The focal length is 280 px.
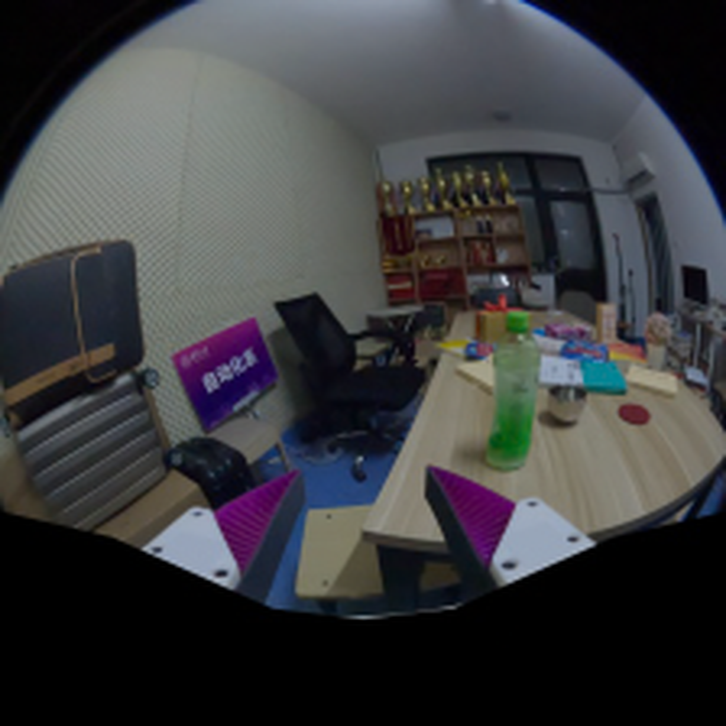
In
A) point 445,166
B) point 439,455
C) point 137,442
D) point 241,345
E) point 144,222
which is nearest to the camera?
point 439,455

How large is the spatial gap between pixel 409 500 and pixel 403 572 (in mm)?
137

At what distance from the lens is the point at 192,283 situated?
43.63 inches

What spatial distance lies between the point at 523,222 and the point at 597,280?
1.282 m

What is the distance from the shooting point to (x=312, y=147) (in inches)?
72.15

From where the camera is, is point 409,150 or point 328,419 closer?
point 328,419

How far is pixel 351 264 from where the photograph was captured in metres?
2.507

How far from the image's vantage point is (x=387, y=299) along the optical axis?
3304 millimetres

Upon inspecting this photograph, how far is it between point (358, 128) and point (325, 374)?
112.92 inches

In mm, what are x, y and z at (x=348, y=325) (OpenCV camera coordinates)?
(-145, -316, 2492)

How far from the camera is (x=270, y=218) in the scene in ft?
5.080

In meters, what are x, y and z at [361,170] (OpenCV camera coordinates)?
(-0.038, -2.134, 2.636)

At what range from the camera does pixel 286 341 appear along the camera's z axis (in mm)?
1775

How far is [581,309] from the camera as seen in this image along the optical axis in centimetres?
263.0

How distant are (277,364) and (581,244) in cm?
370.5

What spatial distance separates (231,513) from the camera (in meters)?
0.092

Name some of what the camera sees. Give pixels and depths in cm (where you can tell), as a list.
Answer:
- small yellow cup (565, 406): 39.0 cm
- purple sign (228, 371): 133.5 cm
- green translucent bottle (513, 393): 31.3 cm
- light wooden table (617, 455)
- black office chair (335, 351): 167.9 cm

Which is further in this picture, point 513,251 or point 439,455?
point 513,251
